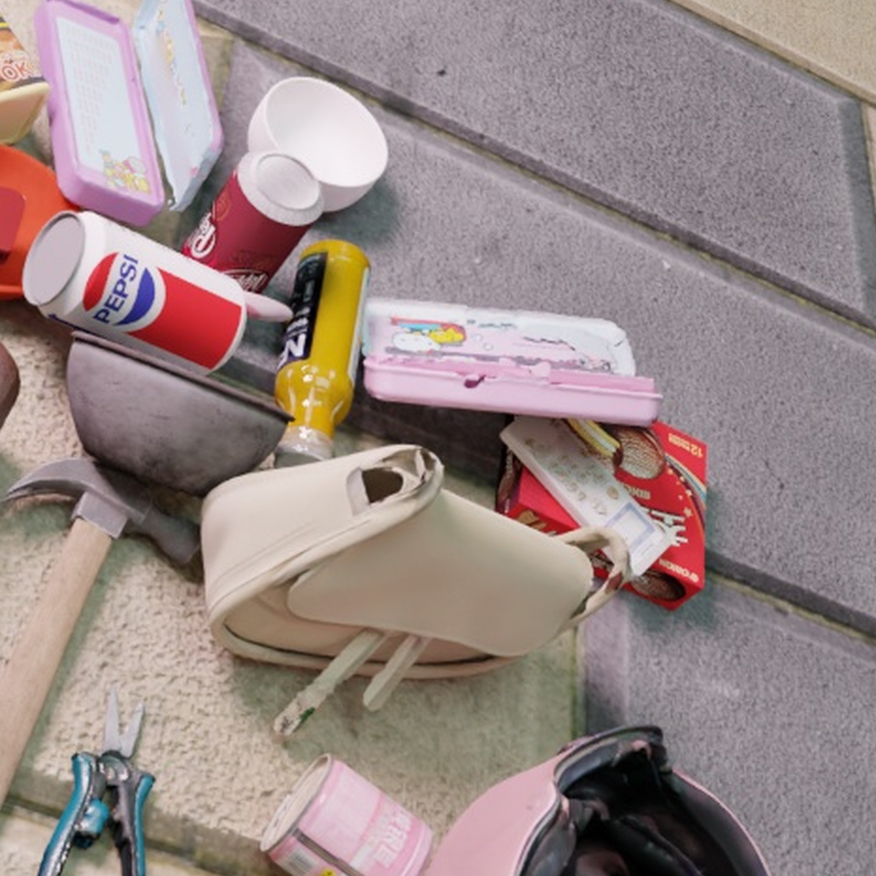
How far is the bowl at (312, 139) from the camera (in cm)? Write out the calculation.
Edge pixels: (264, 95), (376, 183)
Physical size ≈ 10.6 cm
Apparent size = √((376 - 264)² + (183 - 95)²) = 142 px
Focal length ≈ 1730 px
Depth = focal length × physical size / apparent size = 1730 × 10.6 / 142 = 129.1 cm
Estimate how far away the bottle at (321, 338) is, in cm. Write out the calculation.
Edge pixels: (333, 239), (306, 464)
Physical size ≈ 15.5 cm
Apparent size = √((333 - 306)² + (464 - 239)²) = 227 px
Depth = focal length × physical size / apparent size = 1730 × 15.5 / 227 = 118.1 cm
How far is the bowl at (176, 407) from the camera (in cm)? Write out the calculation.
Edge pixels: (65, 370), (275, 450)
Physical size ≈ 13.6 cm
Apparent size = √((275 - 65)² + (450 - 370)²) = 225 px
Depth = focal length × physical size / apparent size = 1730 × 13.6 / 225 = 104.6 cm
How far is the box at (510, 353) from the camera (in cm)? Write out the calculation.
Edge pixels: (363, 351), (653, 379)
Physical size ≈ 20.4 cm
Apparent size = √((653 - 363)² + (379 - 351)²) = 291 px
Depth = focal length × physical size / apparent size = 1730 × 20.4 / 291 = 121.3 cm
